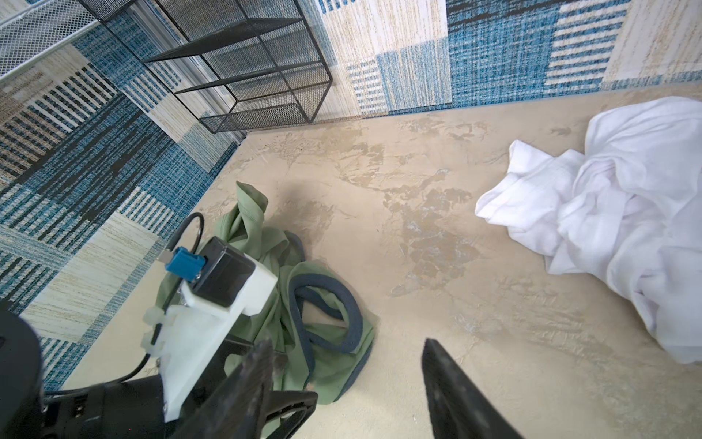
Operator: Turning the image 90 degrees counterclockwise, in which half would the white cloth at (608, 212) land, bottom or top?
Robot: top
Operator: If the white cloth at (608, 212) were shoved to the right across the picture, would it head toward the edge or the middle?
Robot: the edge
